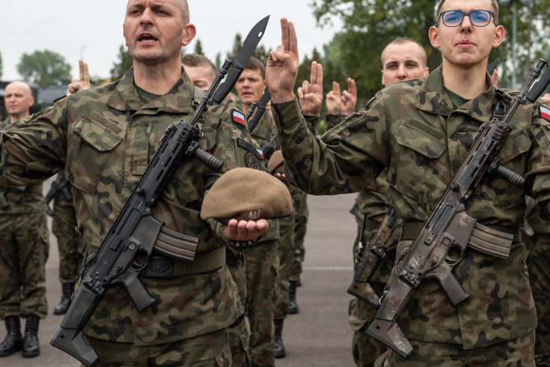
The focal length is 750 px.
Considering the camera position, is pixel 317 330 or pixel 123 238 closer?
pixel 123 238

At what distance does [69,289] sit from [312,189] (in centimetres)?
595

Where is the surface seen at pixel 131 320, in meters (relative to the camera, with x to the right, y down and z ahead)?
(-0.56, 0.53, 2.95)

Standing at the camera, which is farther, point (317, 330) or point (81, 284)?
point (317, 330)

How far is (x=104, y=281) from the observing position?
2.96 meters

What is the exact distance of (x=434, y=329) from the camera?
2939 mm

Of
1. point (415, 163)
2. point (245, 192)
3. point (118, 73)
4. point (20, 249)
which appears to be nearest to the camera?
point (245, 192)

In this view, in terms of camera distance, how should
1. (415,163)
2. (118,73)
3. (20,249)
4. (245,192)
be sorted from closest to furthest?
(245,192)
(415,163)
(20,249)
(118,73)

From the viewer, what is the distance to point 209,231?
119 inches

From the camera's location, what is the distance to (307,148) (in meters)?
2.92

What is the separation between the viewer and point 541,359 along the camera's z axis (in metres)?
5.26

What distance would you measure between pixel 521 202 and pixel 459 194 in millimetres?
284

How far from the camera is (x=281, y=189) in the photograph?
8.71ft

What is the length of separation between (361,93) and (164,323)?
32.4 meters

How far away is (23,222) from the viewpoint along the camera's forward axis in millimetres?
6621

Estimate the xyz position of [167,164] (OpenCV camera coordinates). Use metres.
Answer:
(-0.42, -0.08, 2.98)

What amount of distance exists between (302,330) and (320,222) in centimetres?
830

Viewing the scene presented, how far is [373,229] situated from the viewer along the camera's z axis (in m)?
4.90

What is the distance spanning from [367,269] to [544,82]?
158cm

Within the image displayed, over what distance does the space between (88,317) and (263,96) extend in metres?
2.87

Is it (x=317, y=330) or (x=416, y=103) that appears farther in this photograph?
(x=317, y=330)

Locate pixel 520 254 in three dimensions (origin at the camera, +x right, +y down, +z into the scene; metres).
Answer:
(1.00, 0.29, 3.05)

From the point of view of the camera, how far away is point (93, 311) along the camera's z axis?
300cm
